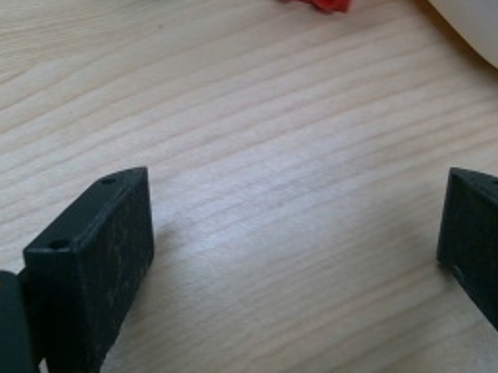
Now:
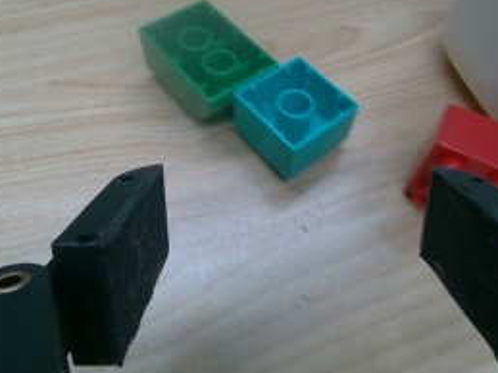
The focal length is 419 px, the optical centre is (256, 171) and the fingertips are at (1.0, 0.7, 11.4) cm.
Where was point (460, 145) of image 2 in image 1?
out of view
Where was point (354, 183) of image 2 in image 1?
out of view
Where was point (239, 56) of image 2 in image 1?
out of view
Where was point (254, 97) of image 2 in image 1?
out of view
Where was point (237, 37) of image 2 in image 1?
out of view
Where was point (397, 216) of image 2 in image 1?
[256, 9]
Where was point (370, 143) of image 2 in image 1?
out of view
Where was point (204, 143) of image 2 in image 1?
out of view
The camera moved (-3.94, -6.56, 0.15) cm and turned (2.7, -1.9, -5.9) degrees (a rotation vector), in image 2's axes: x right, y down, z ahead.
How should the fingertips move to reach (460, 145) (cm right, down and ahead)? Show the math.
Match in image 1: out of view, so can't triangulate
Estimated depth ≈ 12.7 cm
Right of the camera = (x − centre x) × depth / focal length = (460 − 256) × 12.7 / 419 = 6.2 cm
Down from the camera = (y − centre y) × depth / focal length = (145 − 171) × 12.7 / 419 = -0.8 cm
From the fingertips = (right, down, depth) − fingertips = (6.2, -0.8, 12.7) − (1.0, 0.7, 11.4) = (5.2, -1.5, 1.3) cm
Between the fingers? no
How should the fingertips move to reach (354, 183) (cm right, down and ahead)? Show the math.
Match in image 1: out of view, so can't triangulate
Estimated depth ≈ 15.5 cm
Right of the camera = (x − centre x) × depth / focal length = (354 − 256) × 15.5 / 419 = 3.6 cm
Down from the camera = (y − centre y) × depth / focal length = (183 − 171) × 15.5 / 419 = 0.4 cm
From the fingertips = (right, down, depth) − fingertips = (3.6, 0.4, 15.5) − (1.0, 0.7, 11.4) = (2.6, -0.3, 4.1) cm
Between the fingers? no
